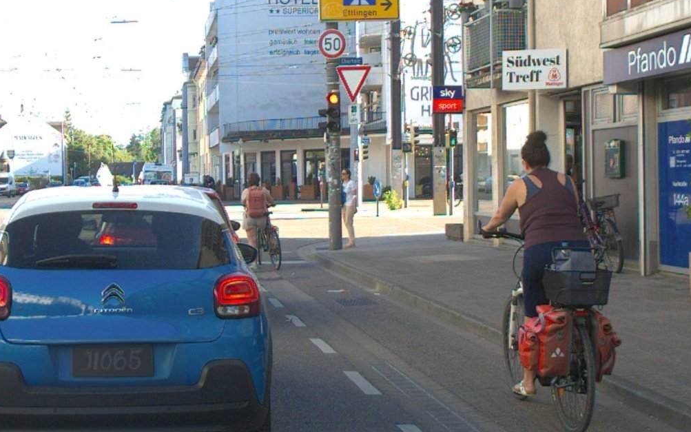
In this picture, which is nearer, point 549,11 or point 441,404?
point 441,404

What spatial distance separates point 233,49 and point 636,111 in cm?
5940

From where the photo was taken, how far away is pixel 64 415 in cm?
536

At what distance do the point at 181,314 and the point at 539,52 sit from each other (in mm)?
13432

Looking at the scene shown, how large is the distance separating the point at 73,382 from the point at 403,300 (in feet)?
30.7

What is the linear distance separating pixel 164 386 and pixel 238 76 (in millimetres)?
68965

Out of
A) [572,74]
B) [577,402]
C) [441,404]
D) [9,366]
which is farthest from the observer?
[572,74]

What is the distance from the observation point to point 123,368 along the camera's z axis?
5.43m

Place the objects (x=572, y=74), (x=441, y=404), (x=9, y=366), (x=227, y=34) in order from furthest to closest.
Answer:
(x=227, y=34) → (x=572, y=74) → (x=441, y=404) → (x=9, y=366)

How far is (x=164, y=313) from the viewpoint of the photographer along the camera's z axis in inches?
218

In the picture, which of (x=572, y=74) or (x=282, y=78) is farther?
(x=282, y=78)

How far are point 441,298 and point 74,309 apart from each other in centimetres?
820

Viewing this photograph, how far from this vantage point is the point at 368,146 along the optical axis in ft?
223

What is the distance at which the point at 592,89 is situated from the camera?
17365mm

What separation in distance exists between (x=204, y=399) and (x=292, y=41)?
228ft

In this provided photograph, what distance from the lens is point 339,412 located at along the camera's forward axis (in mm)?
7652

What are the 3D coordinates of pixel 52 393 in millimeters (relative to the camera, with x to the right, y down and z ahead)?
(-1426, 829, 5341)

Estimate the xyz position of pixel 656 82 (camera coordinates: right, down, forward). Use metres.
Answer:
(4.11, -1.70, 15.20)

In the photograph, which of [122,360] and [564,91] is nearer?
[122,360]

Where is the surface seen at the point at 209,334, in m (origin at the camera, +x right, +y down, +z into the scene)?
(-0.68, 0.57, 5.58)

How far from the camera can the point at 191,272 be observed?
222 inches

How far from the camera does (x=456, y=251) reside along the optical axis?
2062 centimetres

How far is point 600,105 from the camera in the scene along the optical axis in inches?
676
